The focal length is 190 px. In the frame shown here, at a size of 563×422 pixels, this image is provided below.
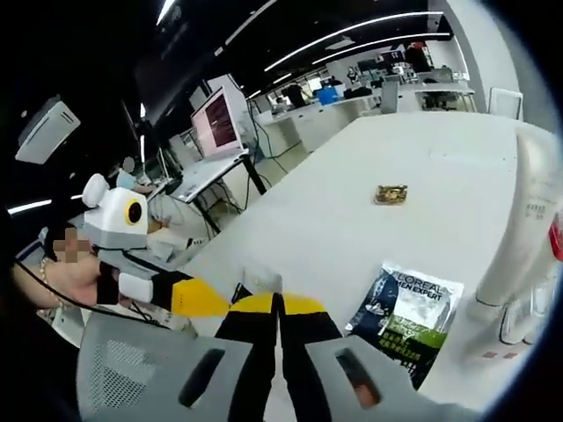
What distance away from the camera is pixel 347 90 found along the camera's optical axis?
82.58 inches

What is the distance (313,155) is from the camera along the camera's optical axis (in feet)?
2.23

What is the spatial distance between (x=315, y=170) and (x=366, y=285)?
41.6cm

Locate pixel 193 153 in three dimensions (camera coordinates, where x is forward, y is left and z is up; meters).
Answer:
(4.413, 2.291, 1.547)

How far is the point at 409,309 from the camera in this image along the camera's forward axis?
14.2 centimetres

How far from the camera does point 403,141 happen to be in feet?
1.53

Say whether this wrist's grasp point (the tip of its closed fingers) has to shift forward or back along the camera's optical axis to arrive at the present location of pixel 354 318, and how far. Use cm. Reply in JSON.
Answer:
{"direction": "forward", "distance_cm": 4.4}

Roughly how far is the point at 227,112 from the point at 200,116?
0.739 ft

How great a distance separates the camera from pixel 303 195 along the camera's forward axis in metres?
0.46

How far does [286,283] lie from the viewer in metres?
0.26

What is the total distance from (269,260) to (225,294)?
0.10m

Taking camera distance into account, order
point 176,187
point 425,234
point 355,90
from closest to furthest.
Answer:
1. point 425,234
2. point 176,187
3. point 355,90

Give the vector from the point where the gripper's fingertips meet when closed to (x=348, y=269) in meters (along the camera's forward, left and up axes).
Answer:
(0.106, -0.084, -0.024)

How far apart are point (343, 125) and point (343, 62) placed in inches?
143.06

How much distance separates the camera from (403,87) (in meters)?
1.69

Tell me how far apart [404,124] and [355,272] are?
711 millimetres

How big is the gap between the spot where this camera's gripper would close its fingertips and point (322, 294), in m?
0.12

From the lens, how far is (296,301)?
0.09 m

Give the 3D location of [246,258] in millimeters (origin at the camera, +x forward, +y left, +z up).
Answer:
(351, 63, -93)

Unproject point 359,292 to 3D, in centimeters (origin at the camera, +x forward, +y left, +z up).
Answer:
(19.8, -9.9, -10.0)

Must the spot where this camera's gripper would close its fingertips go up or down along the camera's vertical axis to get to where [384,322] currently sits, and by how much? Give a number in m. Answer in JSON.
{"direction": "down", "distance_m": 0.063}

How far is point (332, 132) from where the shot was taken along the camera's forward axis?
2427mm

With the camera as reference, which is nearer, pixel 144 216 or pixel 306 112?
pixel 144 216

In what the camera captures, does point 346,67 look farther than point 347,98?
Yes

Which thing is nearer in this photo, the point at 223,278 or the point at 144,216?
the point at 144,216

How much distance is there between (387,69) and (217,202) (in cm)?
449.4

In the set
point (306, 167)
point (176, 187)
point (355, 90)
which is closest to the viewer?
point (306, 167)
